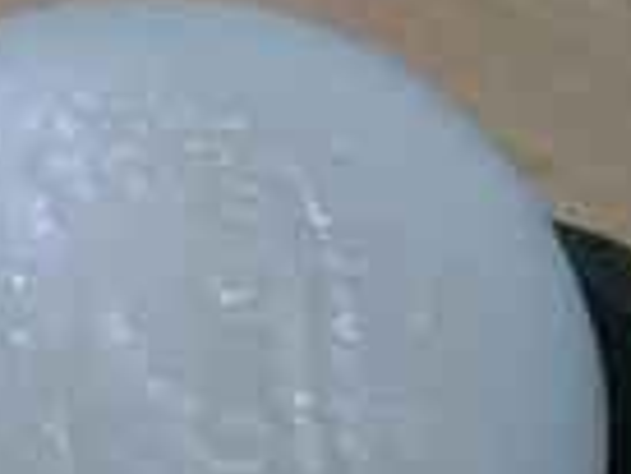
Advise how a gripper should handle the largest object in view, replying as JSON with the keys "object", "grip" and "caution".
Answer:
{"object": "pale, glossy, rounded object", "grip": "close gently on its outer sides, away from the wet-looking middle", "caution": "the shiny surface may be slippery, so use light, steady pressure and lift slowly"}
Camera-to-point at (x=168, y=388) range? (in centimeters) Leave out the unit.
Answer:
6.9
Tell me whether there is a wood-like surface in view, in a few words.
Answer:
Yes, there is.
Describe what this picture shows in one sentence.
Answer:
A close-up shows a pale, whitish rounded object with a shiny, uneven middle, in front of a light brown wood-like surface, with something dark at the right edge.
